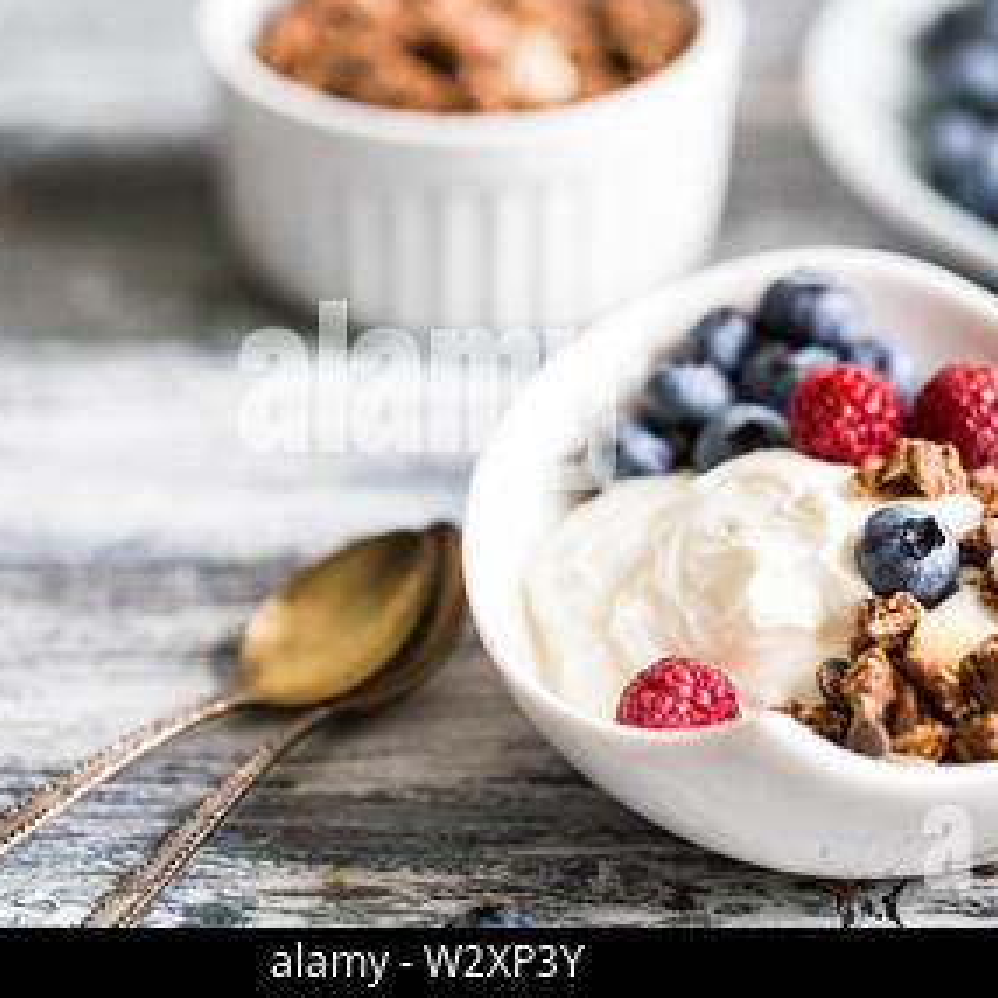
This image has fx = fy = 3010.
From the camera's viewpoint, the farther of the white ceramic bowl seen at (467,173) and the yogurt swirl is the white ceramic bowl.
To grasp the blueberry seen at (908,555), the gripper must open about 14 mm.
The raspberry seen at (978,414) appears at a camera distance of 418 mm.
